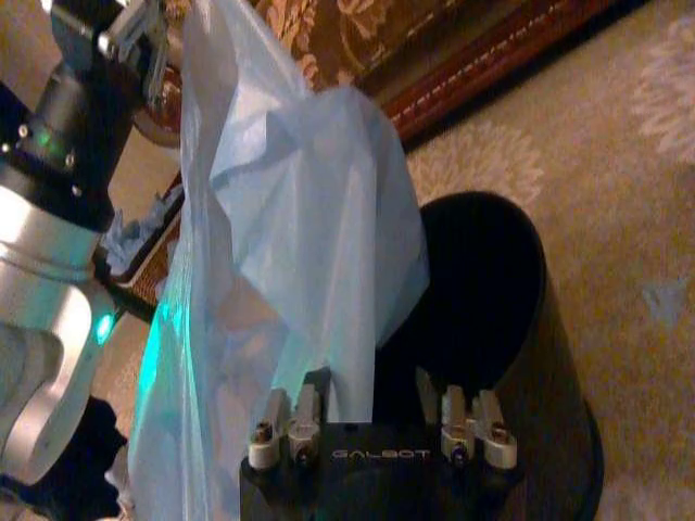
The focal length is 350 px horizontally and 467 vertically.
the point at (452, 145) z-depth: 37 inches
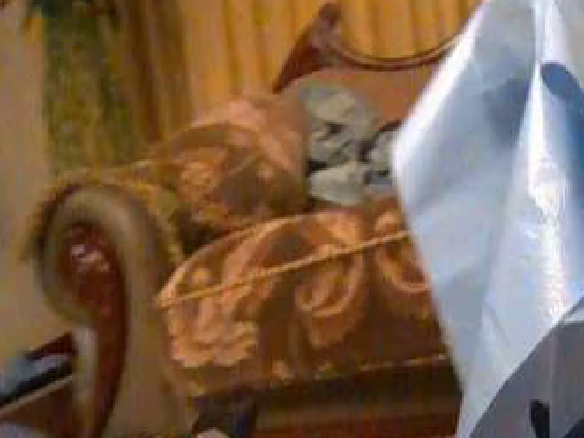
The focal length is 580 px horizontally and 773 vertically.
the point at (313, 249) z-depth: 41 inches
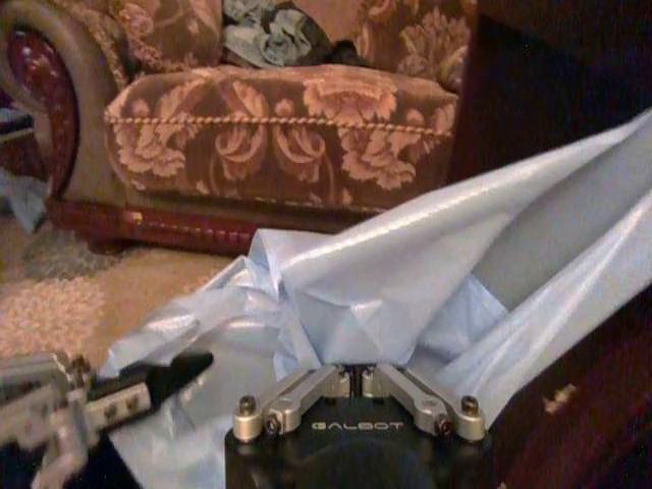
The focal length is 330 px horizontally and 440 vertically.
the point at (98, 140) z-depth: 38 inches
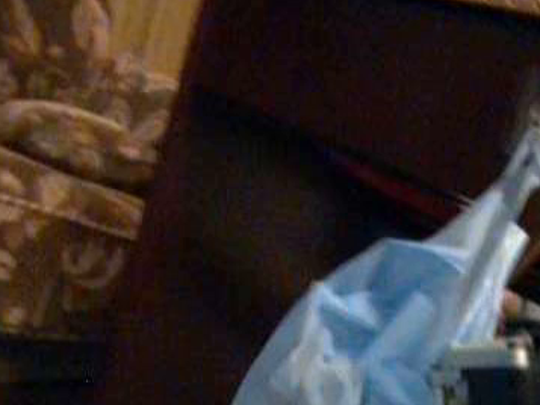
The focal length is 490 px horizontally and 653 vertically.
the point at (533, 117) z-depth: 16 inches
